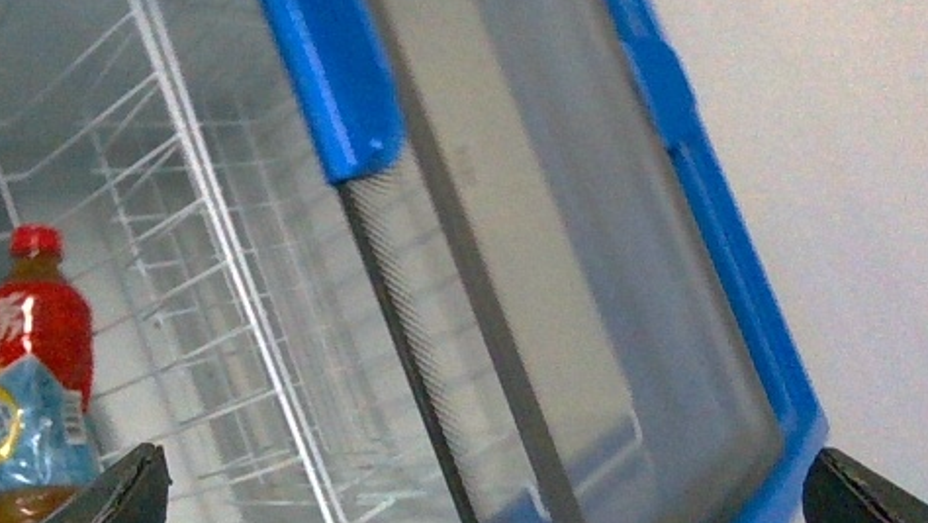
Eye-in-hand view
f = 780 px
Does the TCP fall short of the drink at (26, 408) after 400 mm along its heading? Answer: nope
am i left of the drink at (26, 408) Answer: nope
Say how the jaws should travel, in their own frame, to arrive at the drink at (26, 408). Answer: 212 mm left / 181 mm down / 246 mm forward
